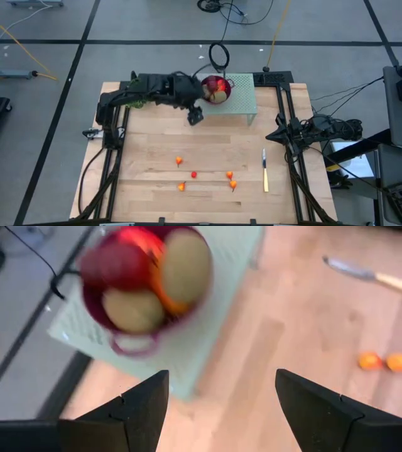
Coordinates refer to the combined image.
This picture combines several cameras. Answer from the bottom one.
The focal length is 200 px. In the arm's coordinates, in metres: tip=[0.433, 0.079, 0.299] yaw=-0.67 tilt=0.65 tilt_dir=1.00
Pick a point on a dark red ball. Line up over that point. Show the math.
Dark red ball: pixel (113, 264)
Going straight down, the gripper lands at: (219, 395)
Gap right in the image ~ -0.099 m
Gap up in the image ~ 0.112 m
Image right, in the arm's axes = (cos(yaw), sin(yaw)) = (cos(-0.67), sin(-0.67)) = (0.784, -0.621)
Image up, in the arm's axes = (-sin(yaw), cos(yaw)) = (0.621, 0.784)
Move = gap right * image right + gap up * image up = -0.099 * (0.784, -0.621) + 0.112 * (0.621, 0.784) = (-0.008, 0.149) m
Goal = tip + move = (0.433, 0.079) + (-0.008, 0.149) = (0.425, 0.228) m
Length of the move = sqrt((-0.008)**2 + 0.149**2) = 0.149 m
Lined up before moving (within 0.02 m)? 0.149 >= 0.02, so no
